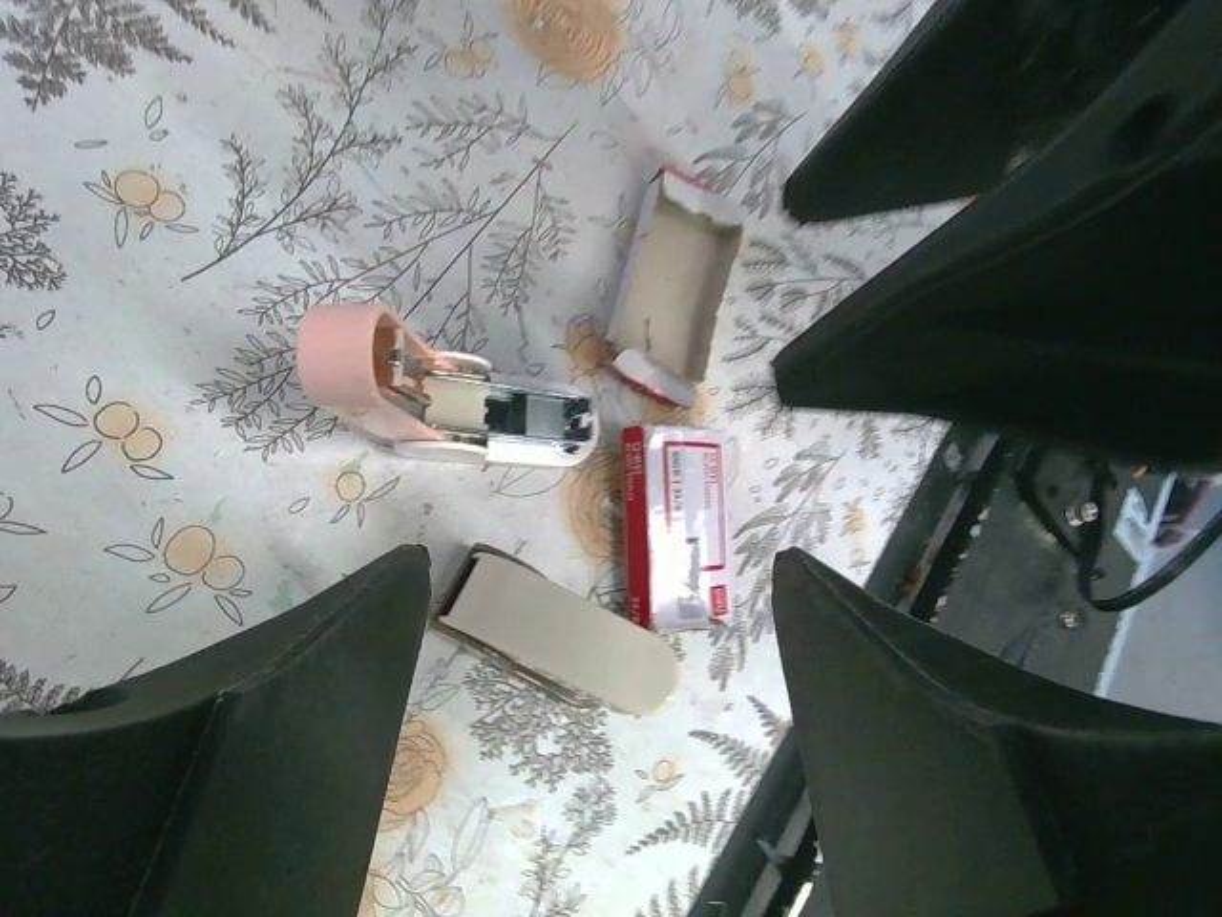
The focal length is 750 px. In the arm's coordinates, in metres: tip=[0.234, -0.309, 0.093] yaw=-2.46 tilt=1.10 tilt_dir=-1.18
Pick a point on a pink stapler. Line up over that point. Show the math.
Pink stapler: pixel (440, 405)
Spot straight below the gripper: (487, 565)
Error right in the picture ≈ -0.014 m
Error up in the picture ≈ 0.043 m
Picture right, in the arm's axes = (cos(yaw), sin(yaw)) = (cos(-2.46), sin(-2.46)) = (-0.777, -0.630)
Picture up, in the arm's axes = (-sin(yaw), cos(yaw)) = (0.630, -0.777)
Move = error right · picture right + error up · picture up = -0.014 · (-0.777, -0.630) + 0.043 · (0.630, -0.777) = (0.038, -0.025) m
New position = tip + move = (0.234, -0.309) + (0.038, -0.025) = (0.272, -0.334) m
Length of the move = √(0.038² + (-0.025)²) = 0.045 m
Lined up before moving (within 0.02 m)? 0.045 ≥ 0.02, so no
